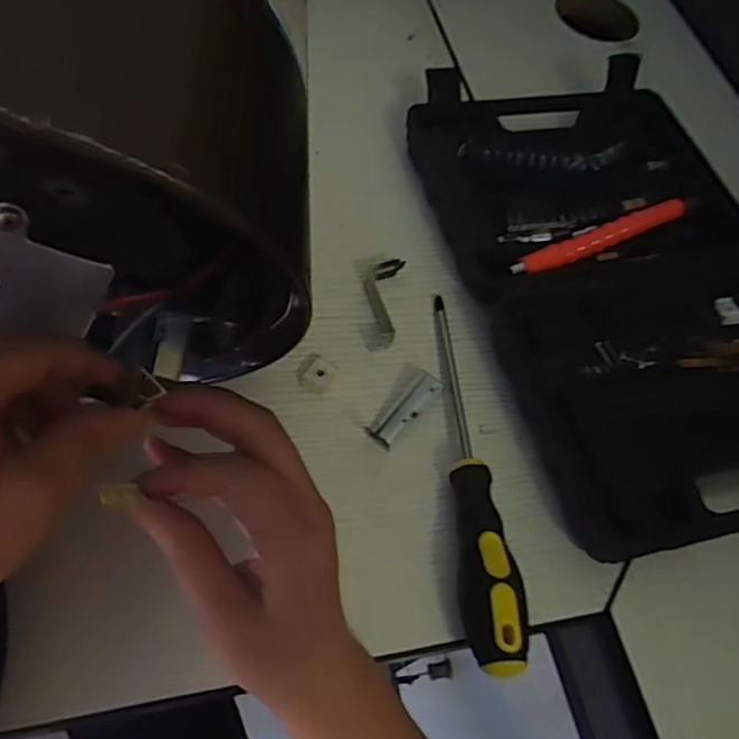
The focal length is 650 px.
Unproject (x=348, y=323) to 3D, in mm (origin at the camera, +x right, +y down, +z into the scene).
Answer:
(-15, -29, 409)

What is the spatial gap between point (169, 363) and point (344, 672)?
0.483 ft

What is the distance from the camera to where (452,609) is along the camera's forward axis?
32.3 cm

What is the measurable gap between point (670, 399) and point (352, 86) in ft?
1.04

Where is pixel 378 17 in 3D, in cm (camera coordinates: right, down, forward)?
(0.5, -30.1, 57.4)

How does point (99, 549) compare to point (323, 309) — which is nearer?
point (99, 549)

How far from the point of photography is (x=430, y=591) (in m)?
0.33

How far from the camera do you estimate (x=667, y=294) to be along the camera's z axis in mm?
443

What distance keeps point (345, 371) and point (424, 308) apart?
7.3 centimetres

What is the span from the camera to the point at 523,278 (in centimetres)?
41.8

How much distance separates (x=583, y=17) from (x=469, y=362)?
420 millimetres

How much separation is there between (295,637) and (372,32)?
0.49 metres

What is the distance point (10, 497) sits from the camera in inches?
7.23

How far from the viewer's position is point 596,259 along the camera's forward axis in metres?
0.45

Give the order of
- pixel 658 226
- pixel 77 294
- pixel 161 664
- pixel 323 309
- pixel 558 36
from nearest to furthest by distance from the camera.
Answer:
pixel 77 294, pixel 161 664, pixel 323 309, pixel 658 226, pixel 558 36

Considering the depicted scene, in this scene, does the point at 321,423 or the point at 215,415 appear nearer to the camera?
the point at 215,415

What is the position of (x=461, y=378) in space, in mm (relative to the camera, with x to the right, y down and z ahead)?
(53, 6, 392)

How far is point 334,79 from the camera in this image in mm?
498

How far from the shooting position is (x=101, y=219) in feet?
0.87

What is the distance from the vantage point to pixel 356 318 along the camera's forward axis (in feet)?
1.35

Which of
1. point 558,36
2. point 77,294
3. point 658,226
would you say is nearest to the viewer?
point 77,294

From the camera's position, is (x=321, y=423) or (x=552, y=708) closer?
(x=321, y=423)

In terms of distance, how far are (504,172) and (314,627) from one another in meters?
0.35
